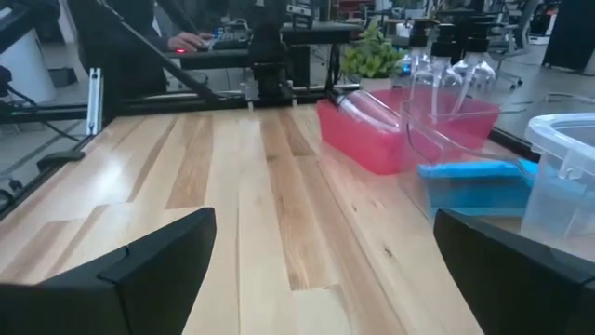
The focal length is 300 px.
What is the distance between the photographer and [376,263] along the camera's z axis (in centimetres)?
27.8

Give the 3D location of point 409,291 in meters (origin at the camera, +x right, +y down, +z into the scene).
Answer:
(0.095, 0.104, 0.254)

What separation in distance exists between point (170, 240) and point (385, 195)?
0.318 m

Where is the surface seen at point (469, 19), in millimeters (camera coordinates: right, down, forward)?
(235, -204, 410)

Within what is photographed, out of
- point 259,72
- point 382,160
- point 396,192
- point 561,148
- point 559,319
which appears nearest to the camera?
point 559,319

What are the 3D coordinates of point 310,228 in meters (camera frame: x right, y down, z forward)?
(0.014, 0.062, 0.312)

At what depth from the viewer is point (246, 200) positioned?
1.129 feet

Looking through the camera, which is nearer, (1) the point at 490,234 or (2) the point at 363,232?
(1) the point at 490,234

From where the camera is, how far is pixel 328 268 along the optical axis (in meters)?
0.270

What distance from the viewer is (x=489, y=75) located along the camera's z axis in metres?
0.462

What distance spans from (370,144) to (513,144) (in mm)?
256

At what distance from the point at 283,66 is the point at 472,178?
491 mm

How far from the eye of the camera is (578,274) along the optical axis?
0.062 m

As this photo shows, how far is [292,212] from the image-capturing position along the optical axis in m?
0.331

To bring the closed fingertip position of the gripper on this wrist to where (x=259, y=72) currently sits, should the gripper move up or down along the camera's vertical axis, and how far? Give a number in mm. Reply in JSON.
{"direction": "up", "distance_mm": 241}

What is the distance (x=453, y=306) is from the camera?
24.4 cm

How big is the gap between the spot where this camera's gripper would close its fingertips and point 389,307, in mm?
173

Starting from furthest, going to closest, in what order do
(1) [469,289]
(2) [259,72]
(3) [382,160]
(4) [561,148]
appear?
1. (2) [259,72]
2. (3) [382,160]
3. (4) [561,148]
4. (1) [469,289]

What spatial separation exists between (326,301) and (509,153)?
1.401 feet

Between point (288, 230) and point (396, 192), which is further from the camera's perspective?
point (396, 192)

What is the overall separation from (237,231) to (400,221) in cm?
17.3

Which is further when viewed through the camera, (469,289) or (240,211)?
(240,211)

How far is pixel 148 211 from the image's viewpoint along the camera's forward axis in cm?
33.8

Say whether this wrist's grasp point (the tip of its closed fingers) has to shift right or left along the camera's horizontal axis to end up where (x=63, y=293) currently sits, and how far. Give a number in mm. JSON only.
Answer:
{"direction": "left", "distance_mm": 47}

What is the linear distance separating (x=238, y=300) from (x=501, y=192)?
309 mm

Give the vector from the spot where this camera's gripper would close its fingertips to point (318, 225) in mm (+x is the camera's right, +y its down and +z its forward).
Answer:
(12, 41, 206)

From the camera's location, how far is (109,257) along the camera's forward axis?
0.069m
